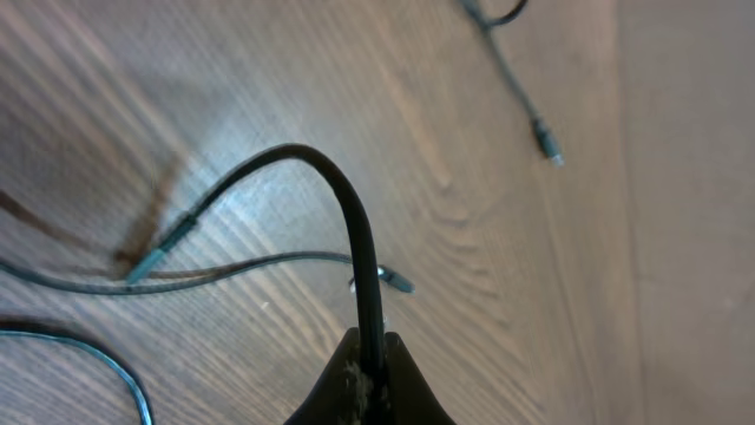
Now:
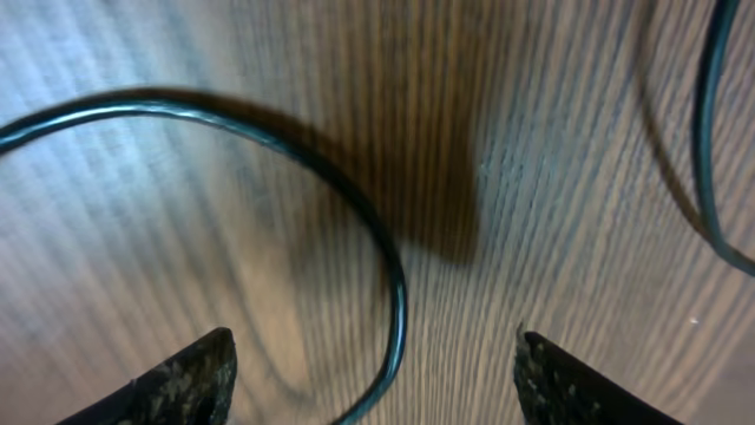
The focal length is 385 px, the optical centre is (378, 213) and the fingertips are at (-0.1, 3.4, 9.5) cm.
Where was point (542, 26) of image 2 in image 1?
out of view
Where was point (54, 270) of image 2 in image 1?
out of view
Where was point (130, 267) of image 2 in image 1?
out of view
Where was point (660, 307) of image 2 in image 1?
[233, 315]
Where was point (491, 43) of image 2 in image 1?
out of view
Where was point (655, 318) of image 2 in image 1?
[239, 321]
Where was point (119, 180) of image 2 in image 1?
out of view
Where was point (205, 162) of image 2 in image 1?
out of view
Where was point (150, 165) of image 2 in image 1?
out of view
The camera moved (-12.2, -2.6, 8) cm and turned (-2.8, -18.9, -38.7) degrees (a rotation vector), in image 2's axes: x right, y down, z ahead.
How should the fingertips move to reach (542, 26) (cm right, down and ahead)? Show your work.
Match in image 1: out of view, so can't triangulate
Depth ≈ 8.3 cm
Right of the camera = (x - centre x) × depth / focal length = (542 - 378) × 8.3 / 385 = 3.5 cm
Down from the camera = (y - centre y) × depth / focal length = (26 - 213) × 8.3 / 385 = -4.0 cm
Offset = (right, down, depth) - fingertips = (3.5, -4.0, 8.3) - (-0.1, 3.4, 9.5) = (3.6, -7.4, -1.2) cm
Between the fingers? no
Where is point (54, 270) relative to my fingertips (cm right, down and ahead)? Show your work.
Match in image 1: out of view, so can't triangulate
Depth ≈ 10.8 cm
Right of the camera = (x - centre x) × depth / focal length = (54 - 378) × 10.8 / 385 = -9.1 cm
Down from the camera = (y - centre y) × depth / focal length = (270 - 213) × 10.8 / 385 = 1.6 cm
Offset = (right, down, depth) - fingertips = (-9.1, 1.6, 10.8) - (-0.1, 3.4, 9.5) = (-9.0, -1.8, 1.3) cm
Between the fingers? no
